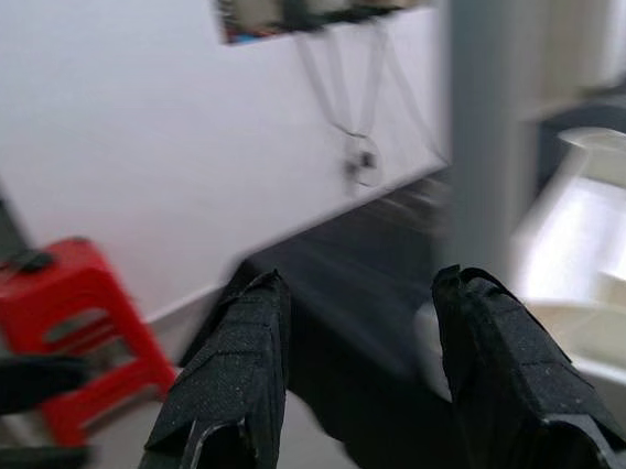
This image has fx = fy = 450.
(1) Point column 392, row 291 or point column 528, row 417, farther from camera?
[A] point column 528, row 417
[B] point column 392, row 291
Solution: [B]
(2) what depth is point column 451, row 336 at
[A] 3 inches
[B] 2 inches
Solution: [A]
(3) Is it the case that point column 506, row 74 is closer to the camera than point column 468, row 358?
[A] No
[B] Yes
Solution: [A]
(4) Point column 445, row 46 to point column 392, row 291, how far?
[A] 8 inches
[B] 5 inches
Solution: [A]
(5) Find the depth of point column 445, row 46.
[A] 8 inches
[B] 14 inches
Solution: [A]
